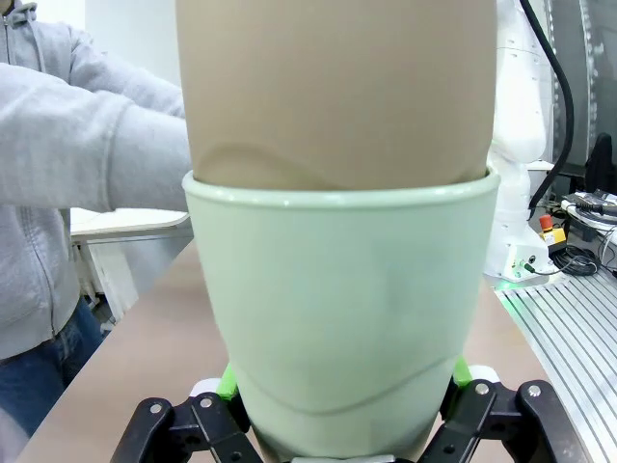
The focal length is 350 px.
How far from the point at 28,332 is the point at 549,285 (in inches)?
44.36

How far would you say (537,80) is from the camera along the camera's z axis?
1.976 feet

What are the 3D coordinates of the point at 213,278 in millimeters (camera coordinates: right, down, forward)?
(-21, 9, 74)

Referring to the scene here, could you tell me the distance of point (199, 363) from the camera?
416mm

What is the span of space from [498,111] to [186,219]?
0.935m

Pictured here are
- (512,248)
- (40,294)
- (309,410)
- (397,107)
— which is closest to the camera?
(397,107)

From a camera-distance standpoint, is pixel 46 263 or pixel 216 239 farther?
pixel 46 263

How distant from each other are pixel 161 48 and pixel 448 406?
2.877 metres

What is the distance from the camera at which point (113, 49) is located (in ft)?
5.690

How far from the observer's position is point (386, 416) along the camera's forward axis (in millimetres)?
80

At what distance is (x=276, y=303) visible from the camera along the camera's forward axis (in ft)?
0.216

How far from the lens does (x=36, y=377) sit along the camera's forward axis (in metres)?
0.486

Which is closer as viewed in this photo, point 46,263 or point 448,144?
point 448,144

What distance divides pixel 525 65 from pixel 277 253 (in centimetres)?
80.0

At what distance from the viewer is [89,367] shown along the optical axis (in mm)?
404

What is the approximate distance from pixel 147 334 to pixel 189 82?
505mm

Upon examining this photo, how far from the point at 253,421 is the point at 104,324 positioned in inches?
99.96

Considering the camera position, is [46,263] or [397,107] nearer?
[397,107]

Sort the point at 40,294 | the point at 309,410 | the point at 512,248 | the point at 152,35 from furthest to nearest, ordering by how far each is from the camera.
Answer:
1. the point at 152,35
2. the point at 512,248
3. the point at 40,294
4. the point at 309,410

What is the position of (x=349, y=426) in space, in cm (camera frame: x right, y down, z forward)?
(1.0, 4.8, 8.0)

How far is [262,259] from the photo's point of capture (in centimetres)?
6.3

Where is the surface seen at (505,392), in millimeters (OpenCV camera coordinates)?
(60, 47, 88)

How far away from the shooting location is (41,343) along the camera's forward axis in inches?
20.20
